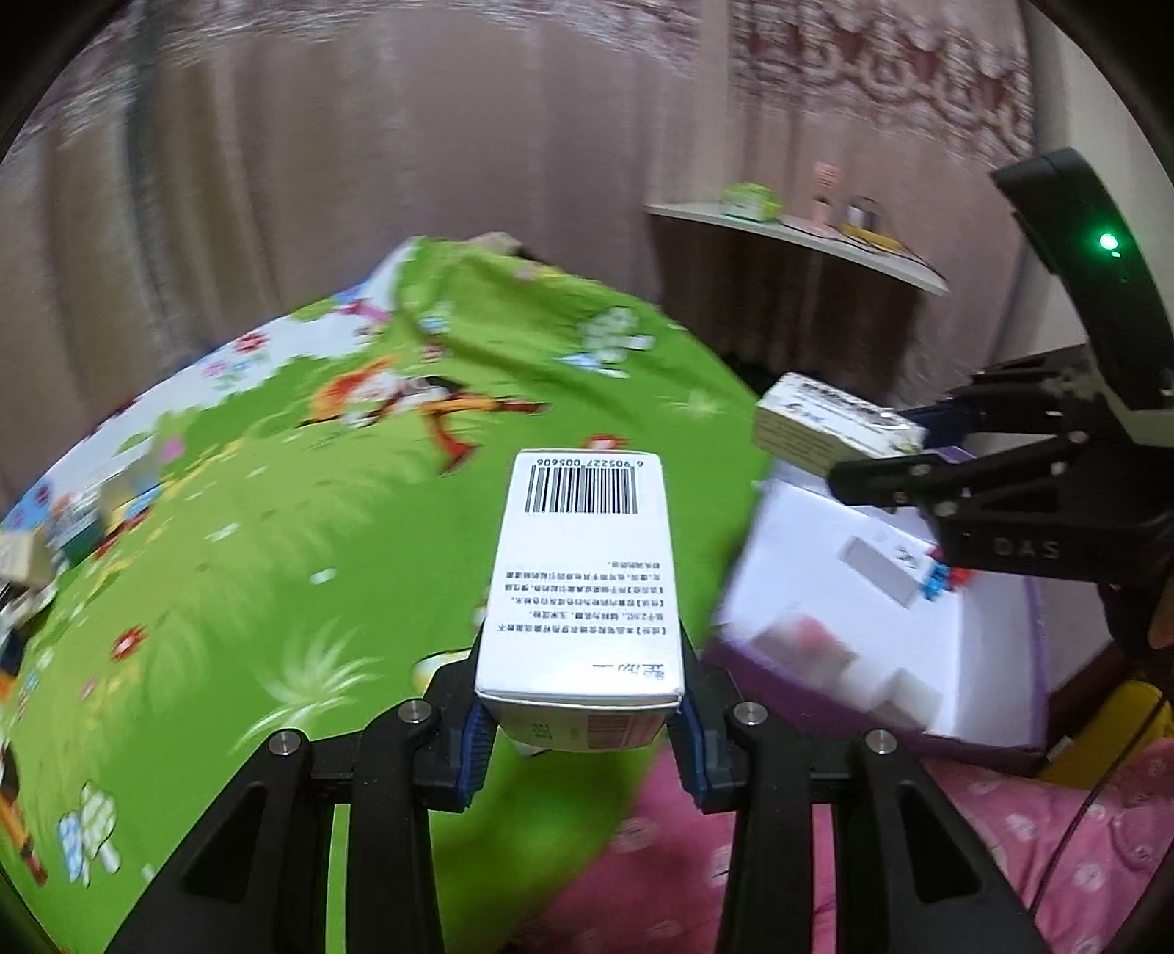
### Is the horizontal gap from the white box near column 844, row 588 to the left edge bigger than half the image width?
yes

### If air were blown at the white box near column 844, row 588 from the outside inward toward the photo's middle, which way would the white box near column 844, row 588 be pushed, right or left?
left

